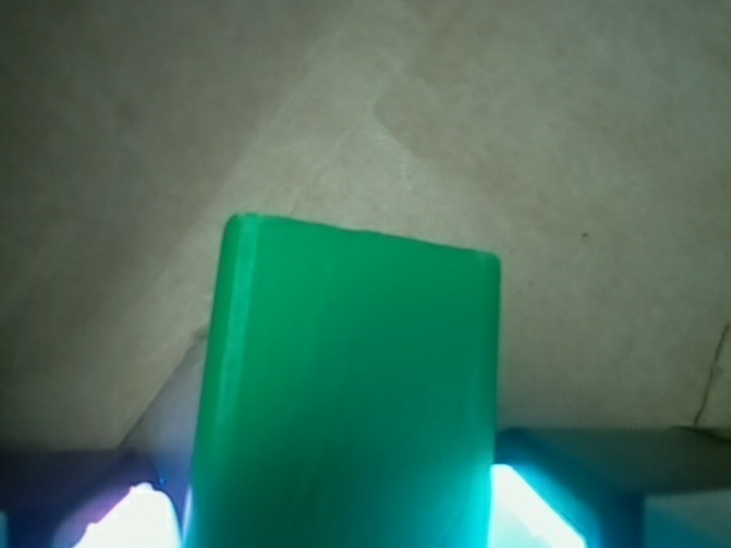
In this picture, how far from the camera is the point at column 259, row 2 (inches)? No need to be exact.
3
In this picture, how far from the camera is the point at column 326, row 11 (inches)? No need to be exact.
3
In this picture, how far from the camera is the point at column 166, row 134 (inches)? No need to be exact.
3
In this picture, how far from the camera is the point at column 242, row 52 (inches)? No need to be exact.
3
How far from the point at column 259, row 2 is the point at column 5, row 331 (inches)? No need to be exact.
2
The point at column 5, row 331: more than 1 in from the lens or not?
Yep
